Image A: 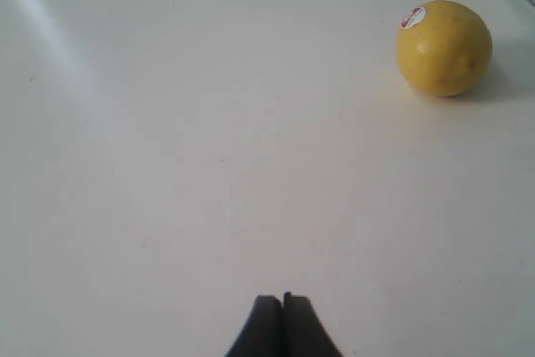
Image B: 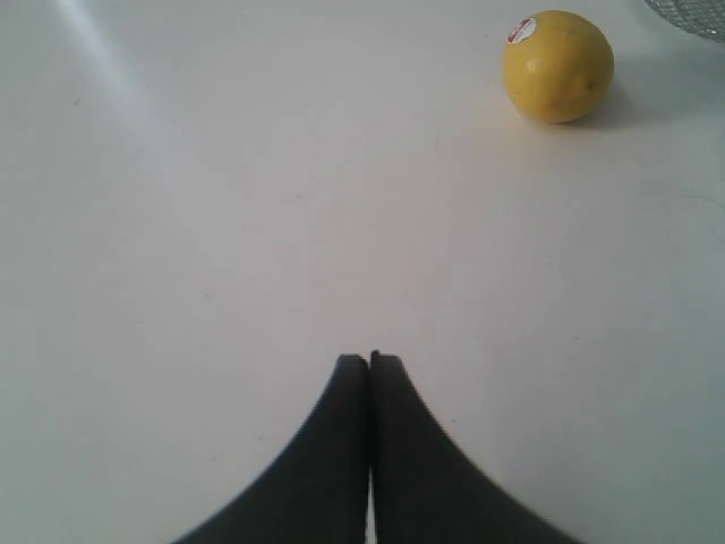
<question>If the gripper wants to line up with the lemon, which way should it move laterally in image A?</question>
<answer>right</answer>
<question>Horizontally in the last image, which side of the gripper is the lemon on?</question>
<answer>right</answer>
